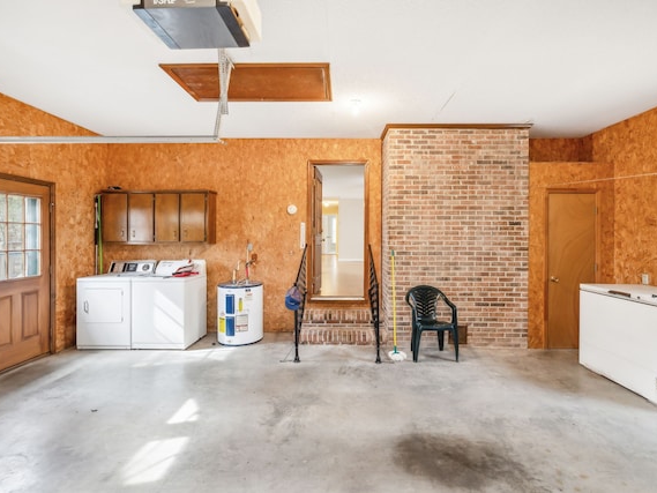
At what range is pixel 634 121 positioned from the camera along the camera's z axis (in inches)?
170

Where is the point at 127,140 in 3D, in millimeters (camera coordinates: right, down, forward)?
(-1536, -814, 2790)

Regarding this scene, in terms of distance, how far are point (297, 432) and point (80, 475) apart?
4.59ft

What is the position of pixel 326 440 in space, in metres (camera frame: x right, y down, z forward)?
(-0.01, 1.43, 2.64)

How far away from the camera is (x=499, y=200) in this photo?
4734mm

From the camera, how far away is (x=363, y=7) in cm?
239

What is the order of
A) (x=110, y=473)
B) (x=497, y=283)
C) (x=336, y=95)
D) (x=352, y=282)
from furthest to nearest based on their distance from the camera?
1. (x=352, y=282)
2. (x=497, y=283)
3. (x=336, y=95)
4. (x=110, y=473)

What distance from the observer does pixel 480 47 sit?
2857mm

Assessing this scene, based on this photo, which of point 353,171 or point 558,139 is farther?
point 353,171

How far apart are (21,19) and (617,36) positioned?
436 centimetres

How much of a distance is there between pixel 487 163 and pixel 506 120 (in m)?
0.56

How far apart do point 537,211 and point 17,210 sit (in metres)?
6.38

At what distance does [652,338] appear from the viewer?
125 inches

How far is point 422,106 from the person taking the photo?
13.6ft

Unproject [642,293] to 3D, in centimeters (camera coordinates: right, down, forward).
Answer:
(302, 46, 337)

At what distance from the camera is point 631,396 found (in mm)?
3323

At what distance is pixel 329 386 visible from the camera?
358 centimetres

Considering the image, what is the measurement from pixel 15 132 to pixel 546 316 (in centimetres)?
683

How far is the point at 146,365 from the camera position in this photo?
4.23 meters

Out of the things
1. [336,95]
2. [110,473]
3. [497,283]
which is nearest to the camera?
[110,473]

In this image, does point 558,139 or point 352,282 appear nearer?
point 558,139

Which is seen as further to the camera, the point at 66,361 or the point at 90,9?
the point at 66,361

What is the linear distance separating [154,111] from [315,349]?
3612 millimetres
